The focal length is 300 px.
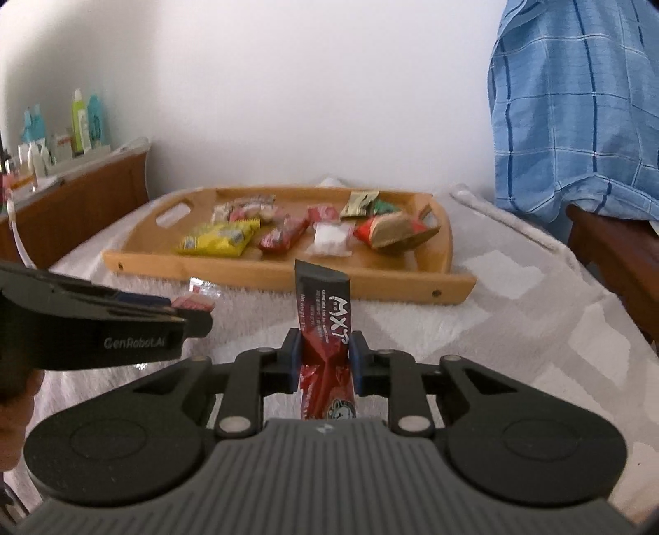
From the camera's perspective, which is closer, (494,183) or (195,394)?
(195,394)

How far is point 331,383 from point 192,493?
3.40 inches

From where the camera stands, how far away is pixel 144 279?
284 millimetres

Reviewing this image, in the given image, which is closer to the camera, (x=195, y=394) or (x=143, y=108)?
(x=195, y=394)

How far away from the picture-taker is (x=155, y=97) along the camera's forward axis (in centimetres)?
61.8

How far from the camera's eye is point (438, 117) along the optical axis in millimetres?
558

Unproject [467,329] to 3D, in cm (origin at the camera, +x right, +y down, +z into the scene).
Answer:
(10.9, 5.2, 21.6)

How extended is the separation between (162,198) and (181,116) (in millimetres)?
216

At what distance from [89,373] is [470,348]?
0.963ft

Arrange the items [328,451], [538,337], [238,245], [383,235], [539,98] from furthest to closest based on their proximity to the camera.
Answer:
[539,98]
[238,245]
[383,235]
[538,337]
[328,451]

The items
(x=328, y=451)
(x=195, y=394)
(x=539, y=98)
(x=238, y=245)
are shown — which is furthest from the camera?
(x=539, y=98)

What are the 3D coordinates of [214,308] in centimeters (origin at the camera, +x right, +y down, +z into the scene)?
(-9.5, 4.0, 24.8)

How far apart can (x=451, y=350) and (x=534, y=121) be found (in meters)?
0.484

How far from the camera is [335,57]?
535 millimetres

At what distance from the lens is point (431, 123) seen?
569mm

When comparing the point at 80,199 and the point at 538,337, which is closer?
the point at 538,337

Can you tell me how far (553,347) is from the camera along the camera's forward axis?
19.0cm

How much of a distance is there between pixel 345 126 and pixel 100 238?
0.531 metres

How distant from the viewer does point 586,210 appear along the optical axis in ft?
1.322

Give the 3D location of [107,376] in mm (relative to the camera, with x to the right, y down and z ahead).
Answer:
(-167, 88, 179)

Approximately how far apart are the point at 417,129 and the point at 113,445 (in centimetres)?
66.6

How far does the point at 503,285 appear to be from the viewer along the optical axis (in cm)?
26.8

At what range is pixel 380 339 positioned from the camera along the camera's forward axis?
0.214 metres
